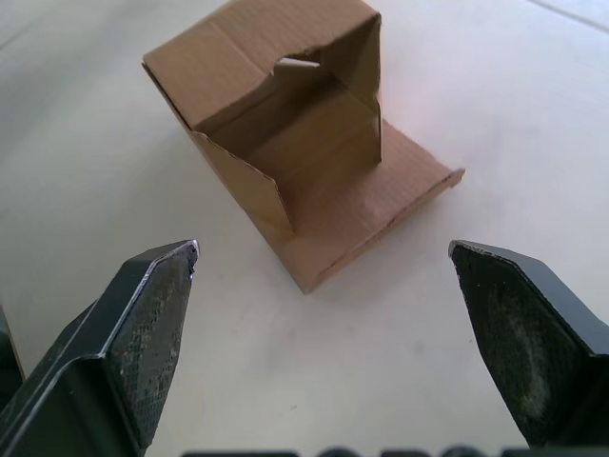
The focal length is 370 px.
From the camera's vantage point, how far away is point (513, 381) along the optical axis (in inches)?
2.86

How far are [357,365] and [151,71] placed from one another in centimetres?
17.1

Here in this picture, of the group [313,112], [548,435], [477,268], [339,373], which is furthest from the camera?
[313,112]

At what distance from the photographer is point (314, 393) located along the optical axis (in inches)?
6.09

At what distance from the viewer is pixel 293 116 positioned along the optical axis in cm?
21.9

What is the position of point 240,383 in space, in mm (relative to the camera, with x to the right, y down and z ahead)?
(-28, 69, 163)

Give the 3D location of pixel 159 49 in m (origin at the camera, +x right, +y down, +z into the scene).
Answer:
(-0.074, -0.092, 0.190)

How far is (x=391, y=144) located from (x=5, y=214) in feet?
0.84

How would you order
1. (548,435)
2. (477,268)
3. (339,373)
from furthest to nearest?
(339,373) → (477,268) → (548,435)

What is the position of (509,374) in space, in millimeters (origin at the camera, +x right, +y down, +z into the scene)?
(42, 30, 74)

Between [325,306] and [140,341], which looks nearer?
[140,341]

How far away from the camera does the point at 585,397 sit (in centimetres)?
5.7

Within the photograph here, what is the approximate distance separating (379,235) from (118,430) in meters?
0.14

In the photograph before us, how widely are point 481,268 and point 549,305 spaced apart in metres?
0.02

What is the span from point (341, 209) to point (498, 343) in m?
0.12

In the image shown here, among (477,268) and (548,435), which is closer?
(548,435)

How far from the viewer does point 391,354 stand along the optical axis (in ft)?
0.50

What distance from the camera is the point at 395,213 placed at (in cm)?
17.7

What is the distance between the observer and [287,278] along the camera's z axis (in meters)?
0.18

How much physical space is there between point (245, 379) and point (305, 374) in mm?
27

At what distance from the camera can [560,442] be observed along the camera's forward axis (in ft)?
0.20

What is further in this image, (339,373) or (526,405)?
(339,373)

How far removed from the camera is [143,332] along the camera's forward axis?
67 millimetres
